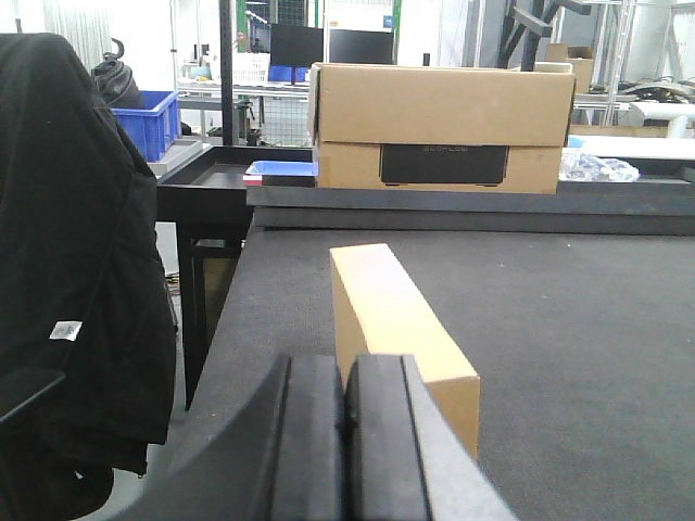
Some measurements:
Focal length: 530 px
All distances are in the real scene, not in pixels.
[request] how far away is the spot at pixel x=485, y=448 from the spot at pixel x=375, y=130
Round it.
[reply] Around 65 centimeters, point to point.
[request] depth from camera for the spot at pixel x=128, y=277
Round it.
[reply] Depth: 89 centimeters.
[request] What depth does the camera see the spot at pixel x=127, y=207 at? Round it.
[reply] The spot at pixel x=127, y=207 sits about 89 centimeters away.
